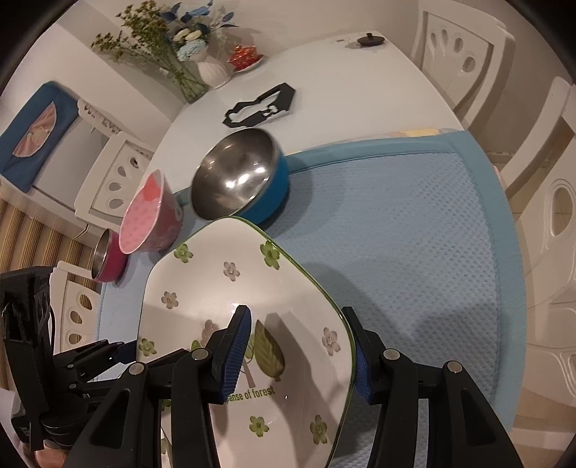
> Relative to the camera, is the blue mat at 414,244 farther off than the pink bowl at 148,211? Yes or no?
No.
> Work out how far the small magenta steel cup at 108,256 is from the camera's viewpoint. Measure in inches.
12.1
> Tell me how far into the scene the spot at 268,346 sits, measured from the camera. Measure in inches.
4.7
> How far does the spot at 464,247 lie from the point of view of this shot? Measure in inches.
5.4
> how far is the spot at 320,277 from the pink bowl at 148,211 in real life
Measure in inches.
12.5
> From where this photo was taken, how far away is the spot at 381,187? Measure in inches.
7.4
